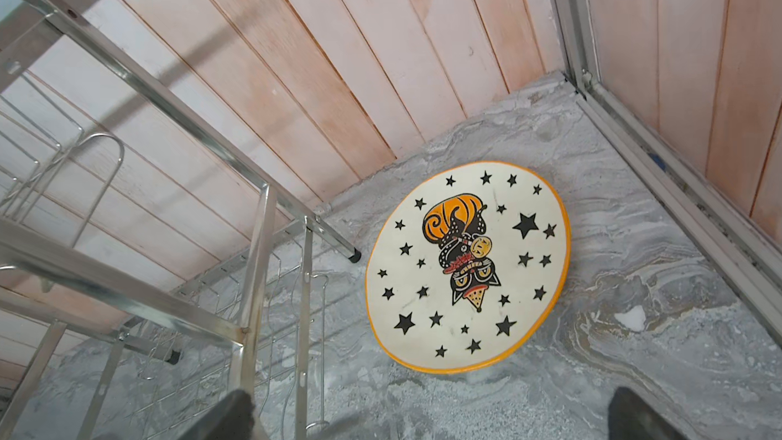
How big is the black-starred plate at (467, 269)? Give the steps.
Real size ≈ 21.6 cm
Opposite edges: (468, 164), (468, 370)
Size in pixels = 370 - 164 = 206 px
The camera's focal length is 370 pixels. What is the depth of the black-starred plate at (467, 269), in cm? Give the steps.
Depth = focal length · real size / size in pixels = 370 · 21.6 / 206 = 38.8 cm
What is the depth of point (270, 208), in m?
0.355
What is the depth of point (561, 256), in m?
0.329
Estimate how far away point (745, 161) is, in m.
0.280
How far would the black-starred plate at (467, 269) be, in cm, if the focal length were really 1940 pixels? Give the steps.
Depth = focal length · real size / size in pixels = 1940 · 21.6 / 206 = 203.4 cm
